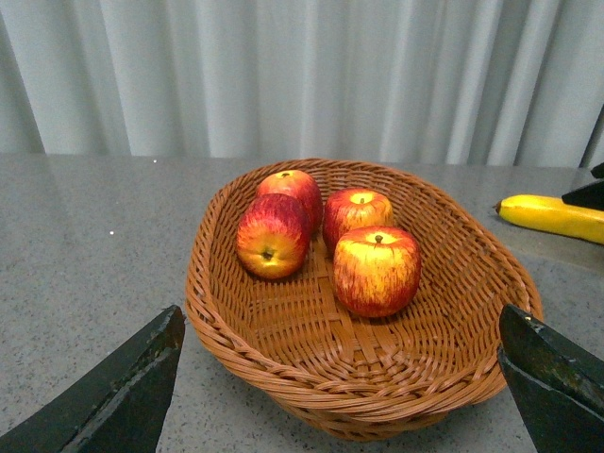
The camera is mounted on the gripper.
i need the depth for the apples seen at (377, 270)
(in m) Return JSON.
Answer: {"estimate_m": 0.261}
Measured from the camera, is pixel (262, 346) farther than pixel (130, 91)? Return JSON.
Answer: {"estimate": false}
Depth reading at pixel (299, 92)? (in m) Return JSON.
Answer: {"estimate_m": 0.617}
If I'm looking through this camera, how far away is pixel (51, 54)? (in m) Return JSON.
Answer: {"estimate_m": 0.593}
